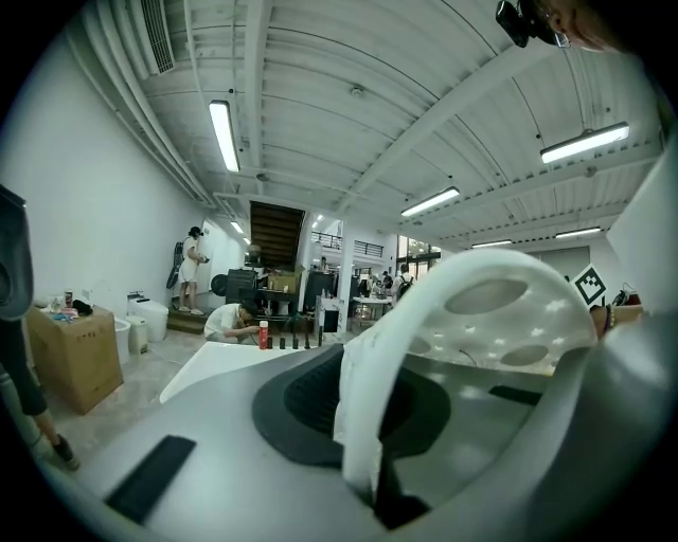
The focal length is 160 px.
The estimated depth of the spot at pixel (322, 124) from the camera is 145 cm.
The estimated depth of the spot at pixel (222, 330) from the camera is 152 cm.
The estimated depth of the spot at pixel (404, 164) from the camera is 195 cm.
